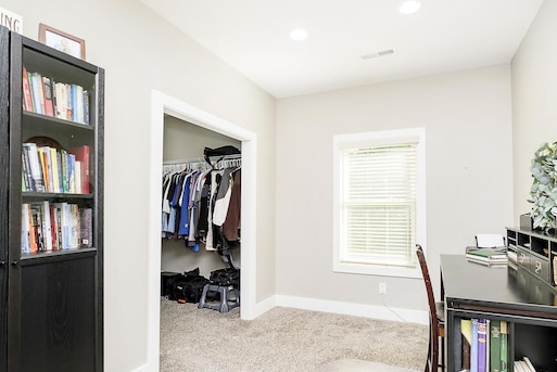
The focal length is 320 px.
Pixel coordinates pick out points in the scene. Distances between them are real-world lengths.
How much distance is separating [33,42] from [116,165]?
832 mm

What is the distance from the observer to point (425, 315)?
3.16 meters

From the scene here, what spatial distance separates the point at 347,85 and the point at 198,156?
91.6 inches

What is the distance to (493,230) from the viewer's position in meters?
2.94

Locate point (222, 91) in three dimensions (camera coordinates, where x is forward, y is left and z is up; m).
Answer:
(3.15, 0.53, 0.91)

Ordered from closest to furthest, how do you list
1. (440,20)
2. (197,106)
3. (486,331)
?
(486,331), (440,20), (197,106)

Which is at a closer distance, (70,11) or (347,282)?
(70,11)

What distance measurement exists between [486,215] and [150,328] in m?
3.15

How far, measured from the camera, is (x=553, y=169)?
5.27ft

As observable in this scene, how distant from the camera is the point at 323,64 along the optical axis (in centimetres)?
317

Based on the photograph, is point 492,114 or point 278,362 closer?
point 278,362

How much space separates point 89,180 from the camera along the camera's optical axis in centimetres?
169

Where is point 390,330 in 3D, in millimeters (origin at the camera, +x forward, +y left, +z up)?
(3027, -1127, -1450)

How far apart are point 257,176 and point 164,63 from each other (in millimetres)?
1584

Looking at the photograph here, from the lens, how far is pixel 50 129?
159 centimetres

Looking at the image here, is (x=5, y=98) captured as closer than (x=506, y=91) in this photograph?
Yes

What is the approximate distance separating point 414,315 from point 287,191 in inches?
80.1

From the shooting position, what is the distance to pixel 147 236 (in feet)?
7.62

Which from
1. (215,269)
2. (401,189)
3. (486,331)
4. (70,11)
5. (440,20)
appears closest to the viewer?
(486,331)

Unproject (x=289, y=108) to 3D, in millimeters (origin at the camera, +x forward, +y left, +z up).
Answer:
(4075, -155, 981)

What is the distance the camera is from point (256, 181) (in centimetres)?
368

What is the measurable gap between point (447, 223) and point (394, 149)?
0.99m

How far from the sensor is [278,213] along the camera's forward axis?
405 cm
